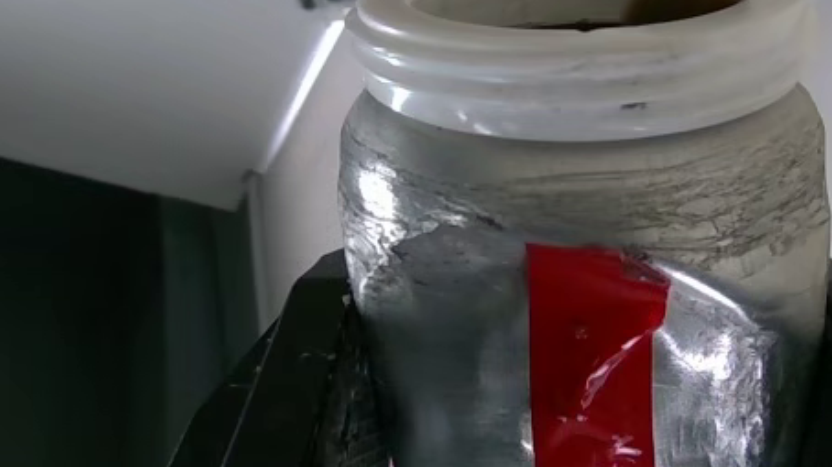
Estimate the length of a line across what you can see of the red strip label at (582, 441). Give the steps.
Real size ≈ 1.1 cm
Edge pixels: (534, 441), (653, 441)
Apparent size = 653 − 534 = 119 px
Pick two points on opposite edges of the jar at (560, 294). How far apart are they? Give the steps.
Real size ≈ 4.5 cm
Edge pixels: (354, 294), (825, 294)
Apparent size = 825 − 354 = 471 px
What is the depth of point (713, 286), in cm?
6.1
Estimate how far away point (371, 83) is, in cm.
6.5
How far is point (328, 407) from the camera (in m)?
0.065
